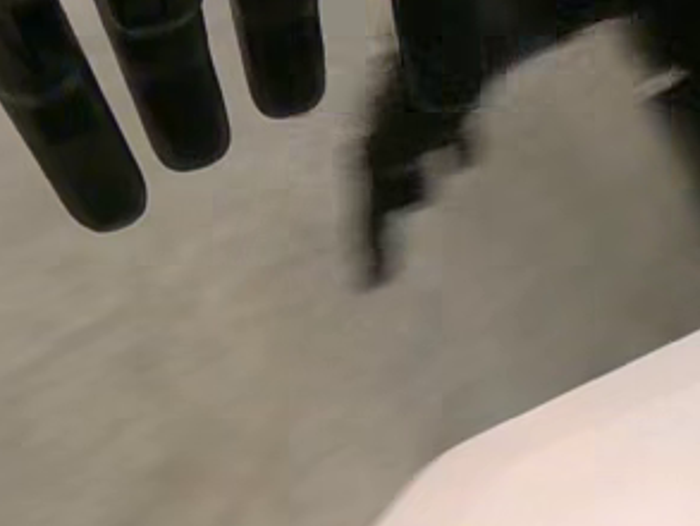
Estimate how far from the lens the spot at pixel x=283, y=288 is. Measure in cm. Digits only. 95.0
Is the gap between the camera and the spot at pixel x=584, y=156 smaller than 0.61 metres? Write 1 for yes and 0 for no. 0
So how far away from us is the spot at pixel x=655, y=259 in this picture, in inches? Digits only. 56.9
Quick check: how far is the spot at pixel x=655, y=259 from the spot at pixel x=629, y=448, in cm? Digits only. 87.4
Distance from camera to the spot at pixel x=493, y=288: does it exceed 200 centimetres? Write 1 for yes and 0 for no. 0
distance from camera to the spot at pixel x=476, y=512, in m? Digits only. 0.720
